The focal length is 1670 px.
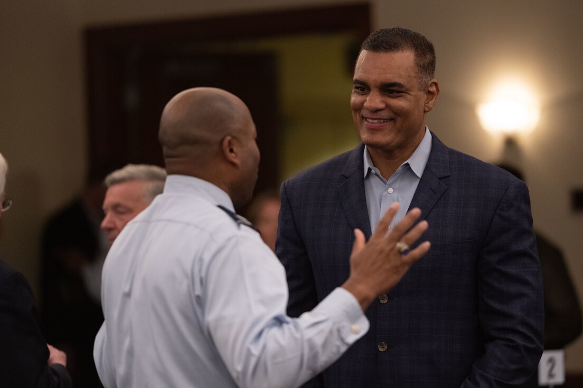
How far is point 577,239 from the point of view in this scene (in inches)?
390

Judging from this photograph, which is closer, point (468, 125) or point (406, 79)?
point (406, 79)

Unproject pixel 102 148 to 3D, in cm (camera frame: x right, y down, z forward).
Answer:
(-129, -31, 1134)

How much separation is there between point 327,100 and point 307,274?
15.9 metres

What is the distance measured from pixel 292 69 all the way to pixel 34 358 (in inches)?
598

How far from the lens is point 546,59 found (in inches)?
389

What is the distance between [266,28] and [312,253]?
6.14 meters

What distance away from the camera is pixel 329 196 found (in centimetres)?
472

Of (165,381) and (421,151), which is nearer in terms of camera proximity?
(165,381)

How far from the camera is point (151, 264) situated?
3355mm

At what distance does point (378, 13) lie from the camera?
33.4ft

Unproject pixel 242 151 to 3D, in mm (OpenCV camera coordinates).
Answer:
(-104, -89, 3516)

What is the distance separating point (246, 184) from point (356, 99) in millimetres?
1058

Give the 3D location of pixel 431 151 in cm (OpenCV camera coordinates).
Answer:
(39, -12, 466)

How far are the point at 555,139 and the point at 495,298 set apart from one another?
574cm

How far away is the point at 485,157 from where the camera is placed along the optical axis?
10055mm

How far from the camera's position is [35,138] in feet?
34.7

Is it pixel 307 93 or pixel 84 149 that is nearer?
pixel 84 149

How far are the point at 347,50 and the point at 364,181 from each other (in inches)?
430

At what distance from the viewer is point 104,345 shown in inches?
152

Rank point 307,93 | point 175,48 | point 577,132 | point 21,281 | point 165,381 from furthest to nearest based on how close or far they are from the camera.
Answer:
point 307,93, point 175,48, point 577,132, point 21,281, point 165,381

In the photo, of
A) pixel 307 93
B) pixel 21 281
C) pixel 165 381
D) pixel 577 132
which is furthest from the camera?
pixel 307 93

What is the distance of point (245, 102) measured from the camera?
12047 millimetres
